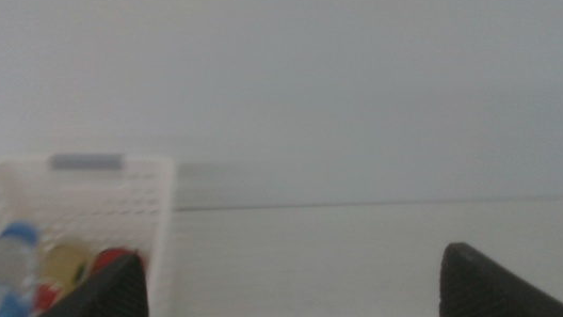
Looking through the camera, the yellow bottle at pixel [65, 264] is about 51.9 cm away.
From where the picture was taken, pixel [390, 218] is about 67.3 cm away.
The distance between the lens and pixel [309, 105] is 59.5 cm.
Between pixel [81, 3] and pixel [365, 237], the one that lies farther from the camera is pixel [365, 237].
